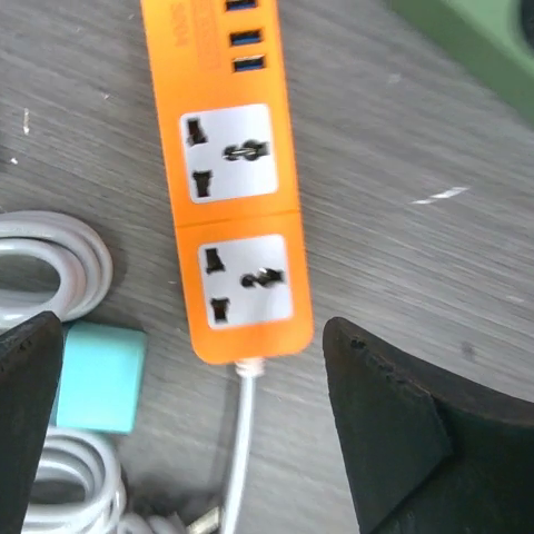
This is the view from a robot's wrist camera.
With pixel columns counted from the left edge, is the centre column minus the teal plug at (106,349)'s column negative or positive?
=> positive
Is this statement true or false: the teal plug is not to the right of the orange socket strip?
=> true
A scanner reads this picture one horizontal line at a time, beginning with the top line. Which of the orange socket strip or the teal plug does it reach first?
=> the orange socket strip
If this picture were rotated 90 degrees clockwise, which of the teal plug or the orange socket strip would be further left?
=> the teal plug
